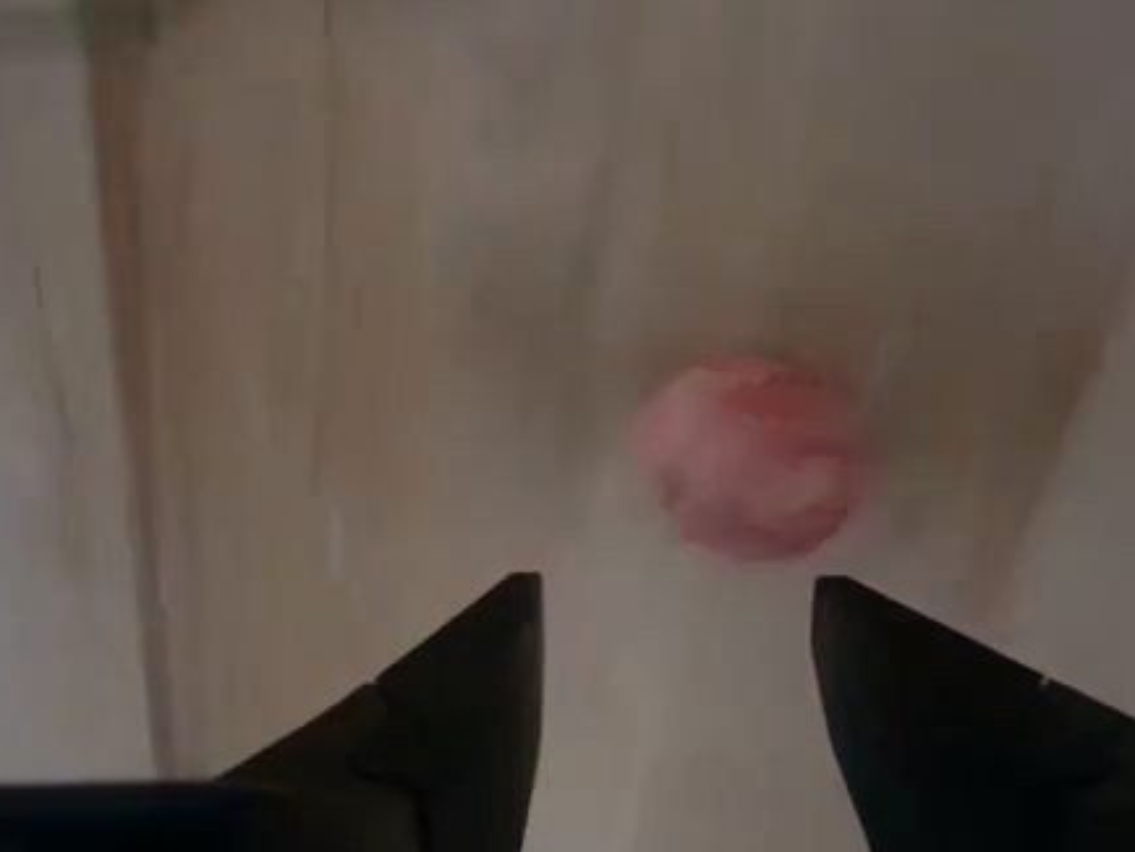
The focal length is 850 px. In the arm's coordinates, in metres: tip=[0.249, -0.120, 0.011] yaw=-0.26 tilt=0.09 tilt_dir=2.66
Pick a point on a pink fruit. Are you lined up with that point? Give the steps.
Pink fruit: at (749, 453)
Spot straight below the gripper: (681, 540)
Offset right in the picture ~ 0.008 m
Offset up in the picture ~ 0.020 m
Picture right, in the arm's axes = (cos(yaw), sin(yaw)) = (cos(-0.26), sin(-0.26)) = (0.966, -0.257)
Picture up, in the arm's axes = (-sin(yaw), cos(yaw)) = (0.257, 0.966)
Move = offset right * picture right + offset up * picture up = 0.008 * (0.966, -0.257) + 0.020 * (0.257, 0.966) = (0.013, 0.017) m
Target = tip + move = (0.249, -0.120) + (0.013, 0.017) = (0.262, -0.103) m
Distance to move = sqrt(0.013**2 + 0.017**2) = 0.021 m
Lined up (within 0.02 m)? 0.021 >= 0.02, so no
